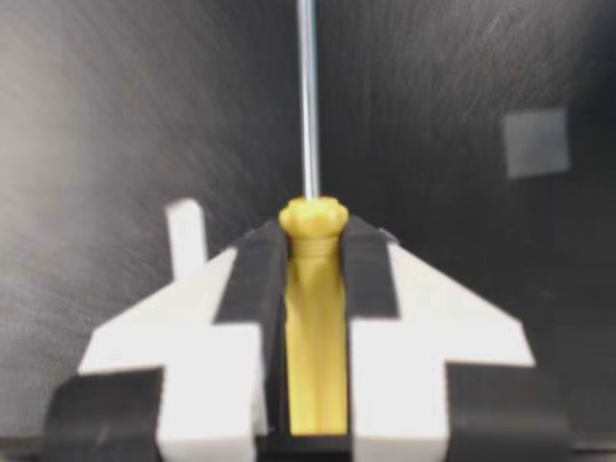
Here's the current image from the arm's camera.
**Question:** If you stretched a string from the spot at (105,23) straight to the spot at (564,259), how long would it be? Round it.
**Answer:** 16 cm.

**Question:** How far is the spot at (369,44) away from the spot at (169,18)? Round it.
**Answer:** 6 cm.

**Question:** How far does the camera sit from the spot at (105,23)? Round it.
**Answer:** 19 cm.

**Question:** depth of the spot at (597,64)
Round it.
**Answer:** 19 cm.

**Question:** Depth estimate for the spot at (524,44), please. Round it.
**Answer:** 19 cm.

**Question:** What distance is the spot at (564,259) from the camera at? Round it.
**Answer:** 20 cm.

